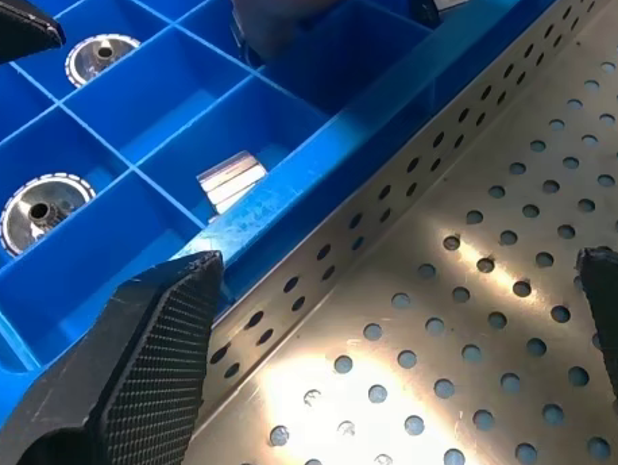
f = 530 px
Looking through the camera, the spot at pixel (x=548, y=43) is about 25 cm away.
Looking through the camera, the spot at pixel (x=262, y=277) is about 17 cm away.
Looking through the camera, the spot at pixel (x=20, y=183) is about 22 cm away.
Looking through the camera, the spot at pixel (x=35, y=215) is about 21 cm away.
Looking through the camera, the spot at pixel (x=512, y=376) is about 19 cm away.
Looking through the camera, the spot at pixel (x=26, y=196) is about 21 cm away.
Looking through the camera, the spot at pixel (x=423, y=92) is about 18 cm away.
